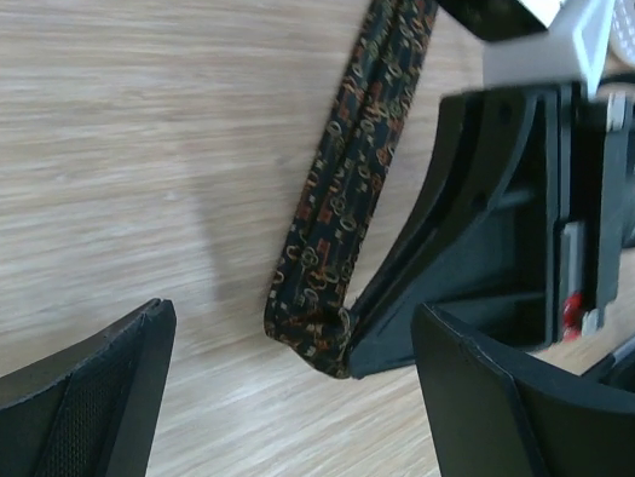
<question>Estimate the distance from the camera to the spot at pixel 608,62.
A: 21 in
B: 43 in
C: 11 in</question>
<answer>A</answer>
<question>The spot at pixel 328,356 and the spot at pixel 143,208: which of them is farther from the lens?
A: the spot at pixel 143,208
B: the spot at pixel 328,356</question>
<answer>A</answer>
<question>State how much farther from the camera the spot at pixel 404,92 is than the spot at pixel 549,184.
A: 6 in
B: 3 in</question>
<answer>A</answer>
